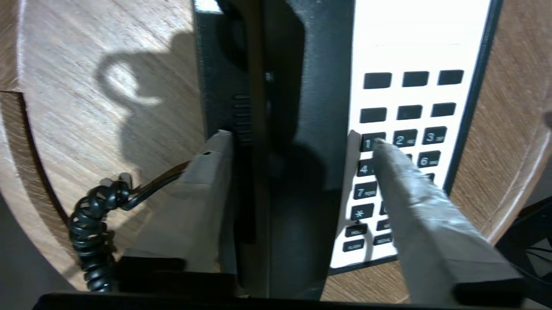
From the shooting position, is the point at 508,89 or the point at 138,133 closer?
the point at 138,133

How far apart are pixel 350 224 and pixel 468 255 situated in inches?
3.93

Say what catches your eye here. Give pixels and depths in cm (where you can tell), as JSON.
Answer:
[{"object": "handset", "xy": [259, 126]}, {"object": "number keys", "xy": [405, 138], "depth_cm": 16.6}]

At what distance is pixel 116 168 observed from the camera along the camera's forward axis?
0.16 metres

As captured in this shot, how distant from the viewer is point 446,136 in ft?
0.57

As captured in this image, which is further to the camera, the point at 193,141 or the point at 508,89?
the point at 508,89

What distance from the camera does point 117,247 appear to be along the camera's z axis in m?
0.17

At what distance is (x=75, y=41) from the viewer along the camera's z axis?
0.461 feet

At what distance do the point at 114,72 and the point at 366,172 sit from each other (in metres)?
0.15

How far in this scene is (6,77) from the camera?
0.449ft

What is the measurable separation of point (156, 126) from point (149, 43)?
0.148 ft

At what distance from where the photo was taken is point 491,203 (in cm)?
26.9

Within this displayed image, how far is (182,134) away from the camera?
0.17m

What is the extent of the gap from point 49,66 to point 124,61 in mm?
36

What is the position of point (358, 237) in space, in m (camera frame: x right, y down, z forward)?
(0.052, 0.051, 0.185)

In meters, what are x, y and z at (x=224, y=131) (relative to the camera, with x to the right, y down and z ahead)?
(-0.028, -0.015, 0.145)

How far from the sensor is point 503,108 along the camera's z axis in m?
0.25
